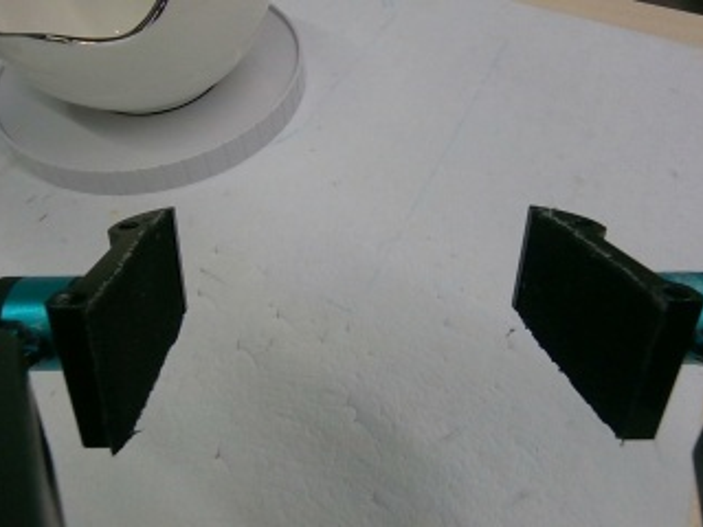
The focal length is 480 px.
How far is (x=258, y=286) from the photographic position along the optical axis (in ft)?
0.627

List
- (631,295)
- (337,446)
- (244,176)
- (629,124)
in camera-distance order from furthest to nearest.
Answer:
(629,124) → (244,176) → (337,446) → (631,295)

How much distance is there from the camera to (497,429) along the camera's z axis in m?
0.164

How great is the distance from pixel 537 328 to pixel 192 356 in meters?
0.121

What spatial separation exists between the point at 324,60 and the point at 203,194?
0.387 feet

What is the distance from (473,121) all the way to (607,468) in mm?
168

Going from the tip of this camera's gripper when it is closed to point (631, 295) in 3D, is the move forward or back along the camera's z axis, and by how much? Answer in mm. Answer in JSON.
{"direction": "back", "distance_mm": 32}

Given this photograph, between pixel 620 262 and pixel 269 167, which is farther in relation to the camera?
pixel 269 167

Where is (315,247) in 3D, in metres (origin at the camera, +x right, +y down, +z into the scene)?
(-0.016, -0.007, 0.203)

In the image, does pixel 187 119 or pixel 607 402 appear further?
pixel 187 119

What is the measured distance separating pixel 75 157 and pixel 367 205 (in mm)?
138

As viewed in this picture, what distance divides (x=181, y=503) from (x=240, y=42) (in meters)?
0.185

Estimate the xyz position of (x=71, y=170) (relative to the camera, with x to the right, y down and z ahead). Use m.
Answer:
(-0.129, -0.043, 0.210)

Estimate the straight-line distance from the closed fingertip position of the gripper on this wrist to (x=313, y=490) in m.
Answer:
0.076

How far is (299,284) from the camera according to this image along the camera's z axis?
19.3 centimetres

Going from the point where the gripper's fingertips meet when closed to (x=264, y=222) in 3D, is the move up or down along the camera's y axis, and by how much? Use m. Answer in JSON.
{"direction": "up", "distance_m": 0.024}

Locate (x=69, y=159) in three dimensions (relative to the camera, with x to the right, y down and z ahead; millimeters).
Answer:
(-132, -49, 212)

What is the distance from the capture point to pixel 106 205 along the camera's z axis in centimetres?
21.2

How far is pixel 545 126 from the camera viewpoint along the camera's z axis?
25.1 centimetres

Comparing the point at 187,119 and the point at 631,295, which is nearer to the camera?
the point at 631,295

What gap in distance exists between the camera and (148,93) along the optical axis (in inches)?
7.80

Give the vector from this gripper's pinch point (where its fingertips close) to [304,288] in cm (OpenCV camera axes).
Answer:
(-1.9, 0.4, 7.9)

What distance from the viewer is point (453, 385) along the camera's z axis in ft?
0.563

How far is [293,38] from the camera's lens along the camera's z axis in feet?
0.878

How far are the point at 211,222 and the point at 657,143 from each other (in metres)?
0.218

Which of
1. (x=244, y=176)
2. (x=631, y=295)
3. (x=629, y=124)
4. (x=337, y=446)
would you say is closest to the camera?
(x=631, y=295)

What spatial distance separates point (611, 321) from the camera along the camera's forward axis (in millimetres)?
86
